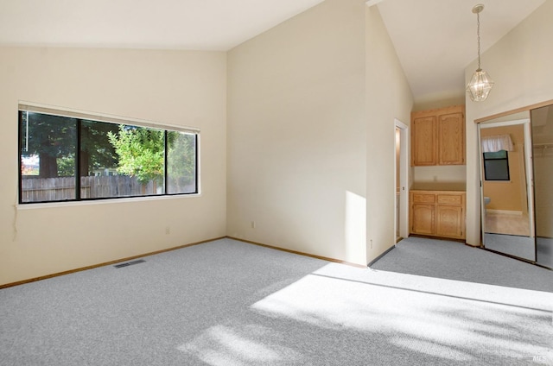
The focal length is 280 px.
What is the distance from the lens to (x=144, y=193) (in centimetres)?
457

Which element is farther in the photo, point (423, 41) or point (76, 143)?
point (423, 41)

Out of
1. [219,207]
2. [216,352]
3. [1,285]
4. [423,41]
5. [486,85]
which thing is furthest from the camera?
[219,207]

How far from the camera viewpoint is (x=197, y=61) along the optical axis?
5.12m

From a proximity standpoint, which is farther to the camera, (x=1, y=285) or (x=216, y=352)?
(x=1, y=285)

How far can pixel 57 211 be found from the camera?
11.6 feet

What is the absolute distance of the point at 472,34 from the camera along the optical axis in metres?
4.34

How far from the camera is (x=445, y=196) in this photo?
17.7 feet

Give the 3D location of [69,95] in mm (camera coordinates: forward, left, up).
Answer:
(3609, 2642, 1120)

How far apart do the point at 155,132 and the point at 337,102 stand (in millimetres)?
2971

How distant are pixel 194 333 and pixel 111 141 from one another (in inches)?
125

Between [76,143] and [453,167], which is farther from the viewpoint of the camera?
[453,167]

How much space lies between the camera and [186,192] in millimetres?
5145

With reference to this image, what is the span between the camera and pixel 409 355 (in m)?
1.97

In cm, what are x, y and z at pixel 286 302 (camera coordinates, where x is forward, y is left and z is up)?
(279, -10, -118)

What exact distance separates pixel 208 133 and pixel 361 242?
3.37 m

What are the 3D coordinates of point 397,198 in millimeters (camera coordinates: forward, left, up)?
(5637, -2421, -319)

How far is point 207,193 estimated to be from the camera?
212 inches

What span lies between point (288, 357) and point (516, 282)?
3.04 m

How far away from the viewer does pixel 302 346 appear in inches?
81.4

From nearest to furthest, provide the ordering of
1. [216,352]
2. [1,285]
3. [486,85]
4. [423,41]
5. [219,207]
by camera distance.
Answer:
1. [216,352]
2. [1,285]
3. [486,85]
4. [423,41]
5. [219,207]

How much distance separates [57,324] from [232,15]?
4202 mm

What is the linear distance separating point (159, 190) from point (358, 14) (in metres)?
4.04
